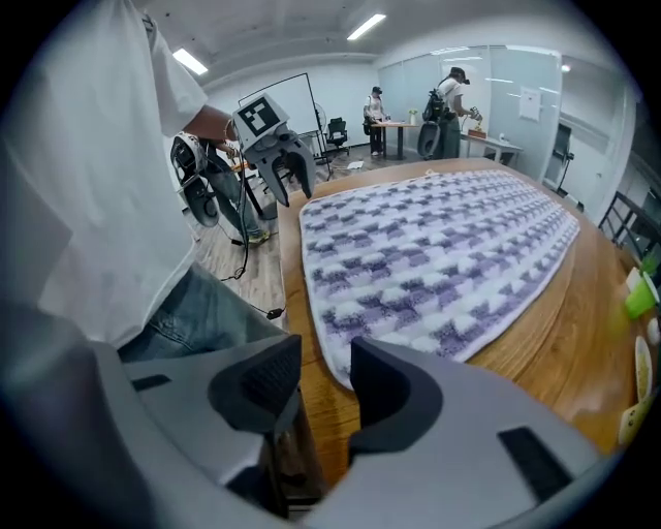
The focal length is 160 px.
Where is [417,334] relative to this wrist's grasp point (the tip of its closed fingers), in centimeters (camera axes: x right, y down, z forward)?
(9.5, 1.8, 2.4)

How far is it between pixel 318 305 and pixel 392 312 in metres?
0.08

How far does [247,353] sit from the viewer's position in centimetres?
6.3

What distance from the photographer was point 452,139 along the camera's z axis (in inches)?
53.42

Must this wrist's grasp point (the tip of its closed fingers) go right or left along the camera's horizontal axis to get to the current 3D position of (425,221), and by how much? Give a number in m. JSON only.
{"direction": "right", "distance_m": 0.171}

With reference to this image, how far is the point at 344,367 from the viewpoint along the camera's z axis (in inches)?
4.97

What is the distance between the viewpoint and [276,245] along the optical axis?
68.14 inches

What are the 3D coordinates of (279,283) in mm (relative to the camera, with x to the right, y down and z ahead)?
(-431, 207, 1363)

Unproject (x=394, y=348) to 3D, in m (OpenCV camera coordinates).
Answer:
(0.035, 0.045, 0.070)

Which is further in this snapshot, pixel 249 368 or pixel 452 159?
pixel 452 159

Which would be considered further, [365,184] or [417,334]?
[365,184]

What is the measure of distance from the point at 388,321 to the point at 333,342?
0.197ft

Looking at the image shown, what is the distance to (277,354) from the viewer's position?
70 mm

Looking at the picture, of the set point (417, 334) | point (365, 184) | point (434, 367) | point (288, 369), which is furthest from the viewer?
point (365, 184)

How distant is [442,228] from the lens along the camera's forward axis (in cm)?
20.9

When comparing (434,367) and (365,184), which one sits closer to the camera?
(434,367)

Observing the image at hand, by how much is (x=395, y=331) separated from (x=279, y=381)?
11.4cm

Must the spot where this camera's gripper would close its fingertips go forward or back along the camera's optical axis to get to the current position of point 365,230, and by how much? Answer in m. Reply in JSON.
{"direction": "forward", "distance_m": 0.144}

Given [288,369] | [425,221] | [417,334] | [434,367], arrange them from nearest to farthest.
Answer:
[434,367], [288,369], [417,334], [425,221]

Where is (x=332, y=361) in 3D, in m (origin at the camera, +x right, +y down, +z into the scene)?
(0.005, 0.095, 0.133)

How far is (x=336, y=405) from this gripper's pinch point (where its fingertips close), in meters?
0.08

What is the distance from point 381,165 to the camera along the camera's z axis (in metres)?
2.86

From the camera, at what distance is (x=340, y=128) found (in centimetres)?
371.6

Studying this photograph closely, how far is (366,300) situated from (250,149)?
11.85 inches

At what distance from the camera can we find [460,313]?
130 mm

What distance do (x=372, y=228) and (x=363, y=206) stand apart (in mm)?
80

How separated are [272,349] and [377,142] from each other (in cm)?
447.8
